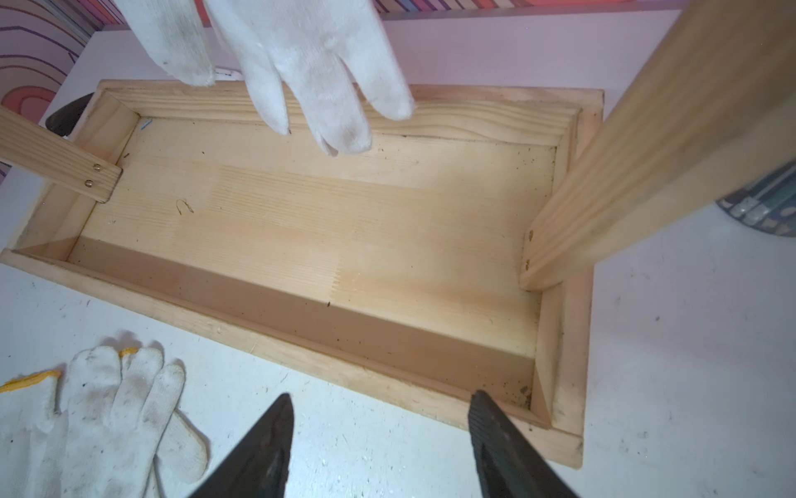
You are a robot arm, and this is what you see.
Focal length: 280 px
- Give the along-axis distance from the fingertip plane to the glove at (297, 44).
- 11.2 centimetres ahead.
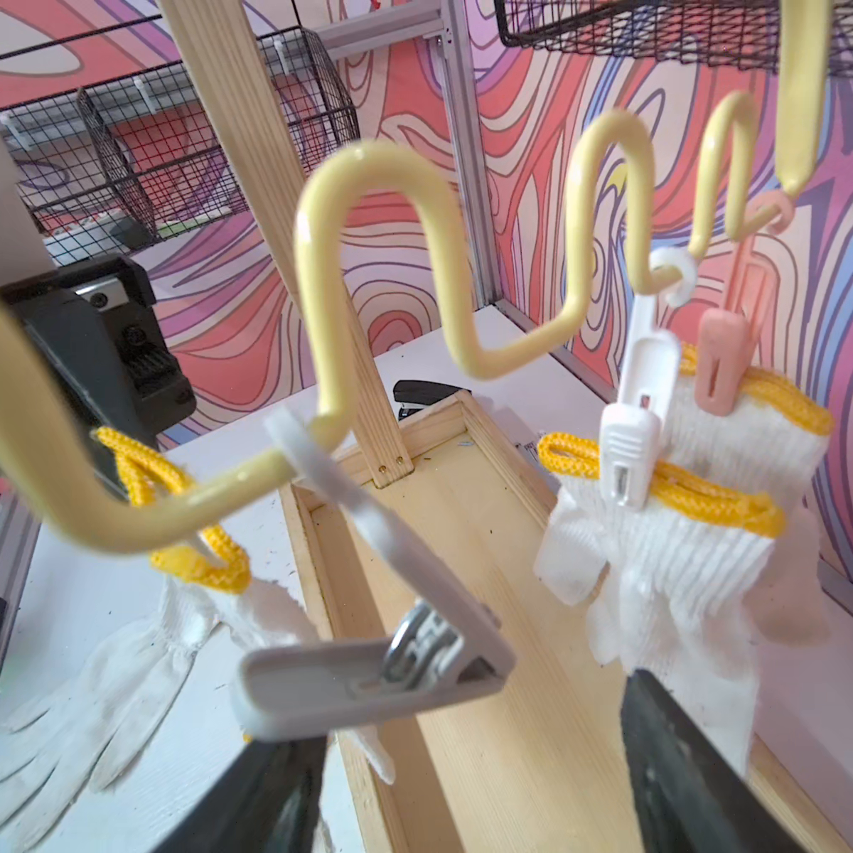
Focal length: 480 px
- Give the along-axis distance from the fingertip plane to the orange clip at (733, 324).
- 9.0 centimetres ahead.
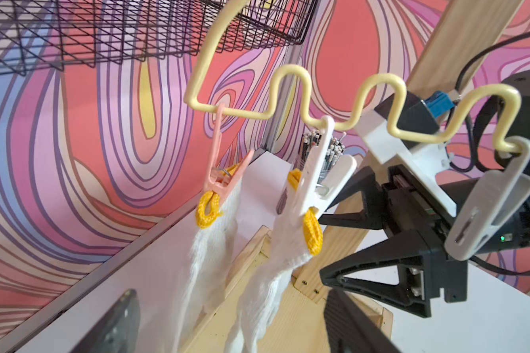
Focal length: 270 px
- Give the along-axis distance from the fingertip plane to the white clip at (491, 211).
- 8.3 centimetres ahead.
